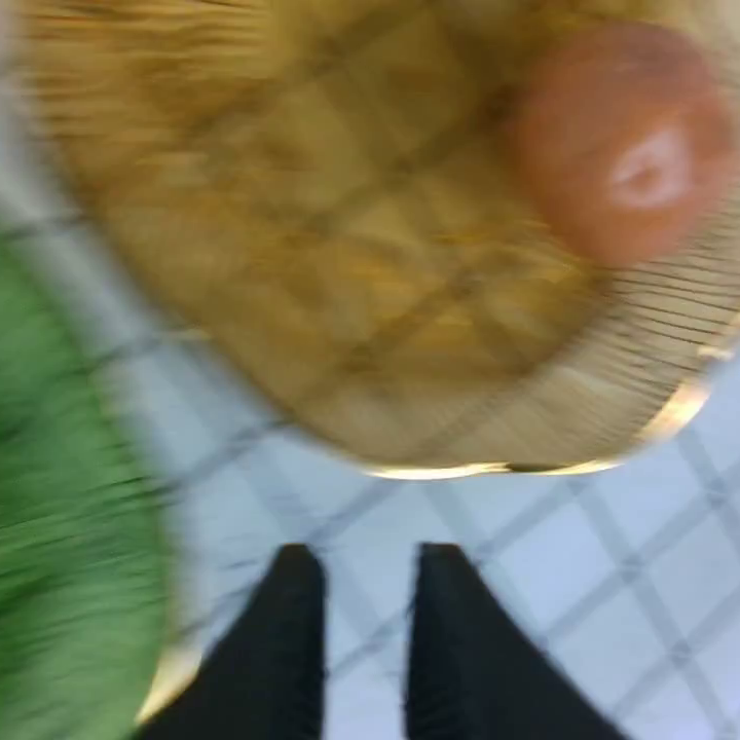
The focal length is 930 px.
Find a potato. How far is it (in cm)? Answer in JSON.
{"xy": [623, 145], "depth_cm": 26.9}
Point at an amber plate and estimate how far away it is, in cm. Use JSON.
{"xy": [328, 257], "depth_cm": 29.3}
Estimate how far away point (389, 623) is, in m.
0.310
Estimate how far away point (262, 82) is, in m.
0.282
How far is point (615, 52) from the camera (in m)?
0.283
